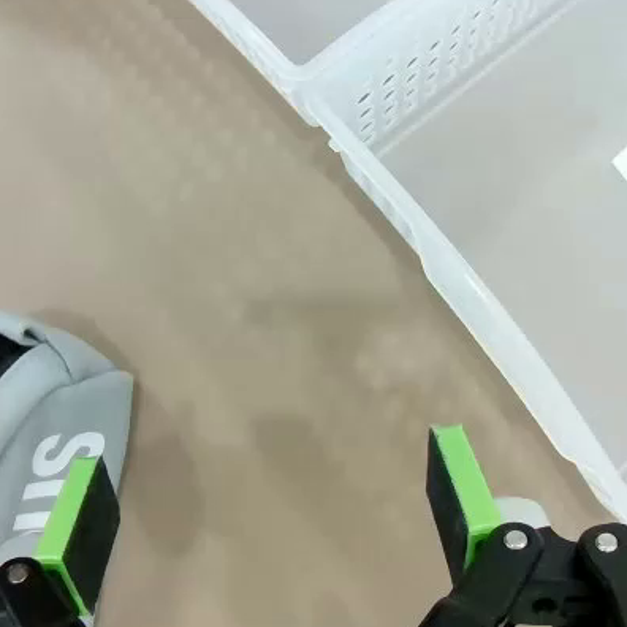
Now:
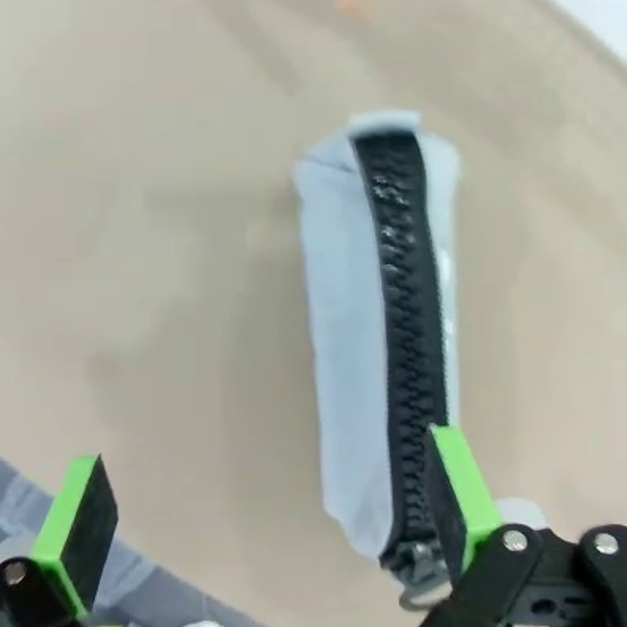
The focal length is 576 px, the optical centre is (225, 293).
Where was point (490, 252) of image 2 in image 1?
[175, 502]
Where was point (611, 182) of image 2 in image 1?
[380, 477]
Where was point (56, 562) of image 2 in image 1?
on the gripper
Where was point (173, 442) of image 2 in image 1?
out of view
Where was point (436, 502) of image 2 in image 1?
on the gripper
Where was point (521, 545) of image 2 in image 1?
on the gripper
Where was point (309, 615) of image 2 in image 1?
out of view
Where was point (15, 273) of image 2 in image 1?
out of view
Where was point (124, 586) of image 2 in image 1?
out of view
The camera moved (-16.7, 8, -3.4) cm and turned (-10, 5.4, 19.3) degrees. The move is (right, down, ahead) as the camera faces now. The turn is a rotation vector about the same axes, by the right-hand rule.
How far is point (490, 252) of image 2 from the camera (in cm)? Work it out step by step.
Same point in image 1: (175, 502)
Lens distortion: too large to triangulate
Depth by eye ≈ 29.5 cm
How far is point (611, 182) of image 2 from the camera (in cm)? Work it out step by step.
Same point in image 1: (380, 477)
Lens distortion: too large to triangulate
Depth by eye ≈ 28.1 cm
